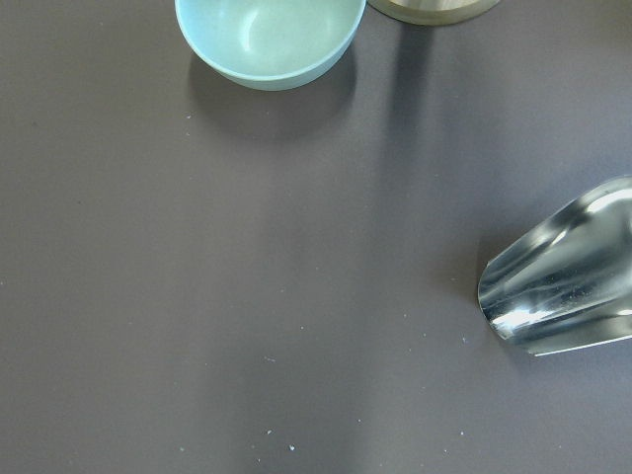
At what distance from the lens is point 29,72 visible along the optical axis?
0.387m

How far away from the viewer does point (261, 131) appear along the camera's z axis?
0.360m

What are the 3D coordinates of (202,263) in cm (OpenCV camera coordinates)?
(-8.7, 2.1, 34.7)

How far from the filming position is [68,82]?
1.253ft

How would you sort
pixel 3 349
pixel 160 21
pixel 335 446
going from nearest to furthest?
pixel 335 446 → pixel 3 349 → pixel 160 21

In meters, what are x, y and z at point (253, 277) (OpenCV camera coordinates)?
(-0.048, 0.032, 0.342)

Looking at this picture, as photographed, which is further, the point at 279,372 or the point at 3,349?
the point at 3,349

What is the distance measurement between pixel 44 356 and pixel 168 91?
22.9 centimetres

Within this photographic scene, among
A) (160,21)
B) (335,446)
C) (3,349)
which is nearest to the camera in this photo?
(335,446)

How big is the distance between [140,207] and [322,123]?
0.515 ft

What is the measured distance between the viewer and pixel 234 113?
0.365m

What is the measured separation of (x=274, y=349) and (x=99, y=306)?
139 mm

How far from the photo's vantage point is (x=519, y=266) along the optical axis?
30.8cm

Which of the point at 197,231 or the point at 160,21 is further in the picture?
the point at 160,21

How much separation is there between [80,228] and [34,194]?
0.051 metres

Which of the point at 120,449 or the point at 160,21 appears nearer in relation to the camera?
the point at 120,449

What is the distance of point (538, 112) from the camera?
1.123ft

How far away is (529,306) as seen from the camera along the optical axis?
0.306m

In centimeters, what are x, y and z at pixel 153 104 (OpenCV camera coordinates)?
(-13.3, -10.7, 37.2)

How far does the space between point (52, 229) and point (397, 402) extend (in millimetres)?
296

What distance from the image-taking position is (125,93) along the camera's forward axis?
37.6 centimetres

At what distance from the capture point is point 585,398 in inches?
12.15

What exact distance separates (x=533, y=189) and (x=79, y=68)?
14.84 inches
